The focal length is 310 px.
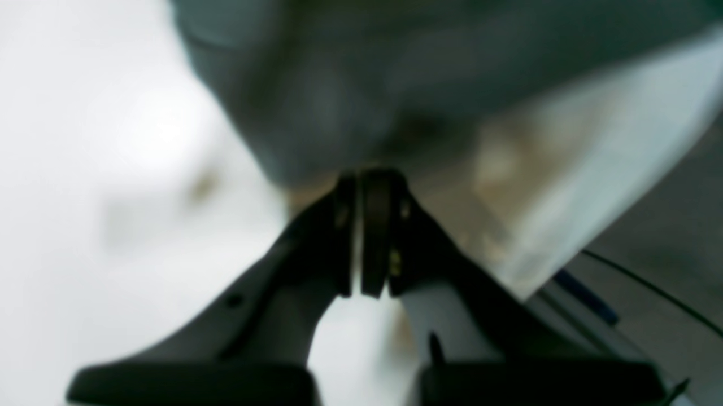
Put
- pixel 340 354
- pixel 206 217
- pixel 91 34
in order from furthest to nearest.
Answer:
pixel 340 354 → pixel 206 217 → pixel 91 34

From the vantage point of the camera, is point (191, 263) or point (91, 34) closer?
point (91, 34)

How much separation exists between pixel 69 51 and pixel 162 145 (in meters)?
0.030

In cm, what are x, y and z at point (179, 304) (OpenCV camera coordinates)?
(-7.4, 3.9, 12.1)

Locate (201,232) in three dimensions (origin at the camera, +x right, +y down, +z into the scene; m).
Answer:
(-0.060, 0.009, 0.110)

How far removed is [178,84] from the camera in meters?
0.088

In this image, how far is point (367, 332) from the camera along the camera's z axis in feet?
0.529

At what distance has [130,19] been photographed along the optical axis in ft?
0.260

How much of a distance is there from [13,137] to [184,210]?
46mm

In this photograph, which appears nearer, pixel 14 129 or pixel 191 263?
pixel 14 129

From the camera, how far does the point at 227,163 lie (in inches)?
4.04

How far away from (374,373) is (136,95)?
0.573 feet

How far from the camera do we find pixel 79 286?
106 millimetres

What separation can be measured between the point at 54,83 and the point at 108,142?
18 millimetres

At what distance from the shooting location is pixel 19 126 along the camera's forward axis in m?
0.082

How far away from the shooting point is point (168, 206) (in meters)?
0.102

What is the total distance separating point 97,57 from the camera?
0.265 feet

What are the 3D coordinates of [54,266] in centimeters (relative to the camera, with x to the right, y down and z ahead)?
(-10.5, 2.0, 10.1)

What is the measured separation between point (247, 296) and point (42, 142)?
7.9 cm

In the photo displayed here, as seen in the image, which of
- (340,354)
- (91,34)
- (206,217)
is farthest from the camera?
(340,354)

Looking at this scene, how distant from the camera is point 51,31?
76mm

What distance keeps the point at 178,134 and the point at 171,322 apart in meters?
0.078

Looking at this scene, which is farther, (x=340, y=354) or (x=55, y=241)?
(x=340, y=354)
